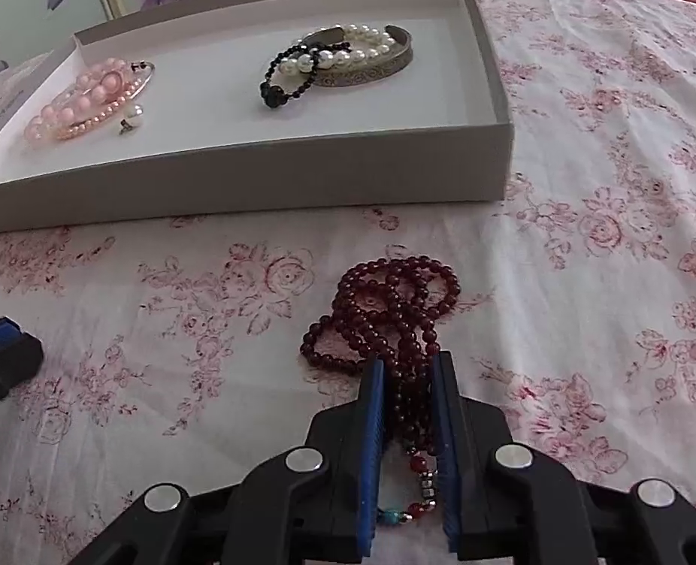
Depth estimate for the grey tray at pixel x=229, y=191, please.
around 169 mm

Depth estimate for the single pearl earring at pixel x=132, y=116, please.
around 234 mm

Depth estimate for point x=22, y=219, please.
around 195 mm

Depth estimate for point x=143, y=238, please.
around 184 mm

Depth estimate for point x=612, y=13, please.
around 262 mm

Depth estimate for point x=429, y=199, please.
around 165 mm

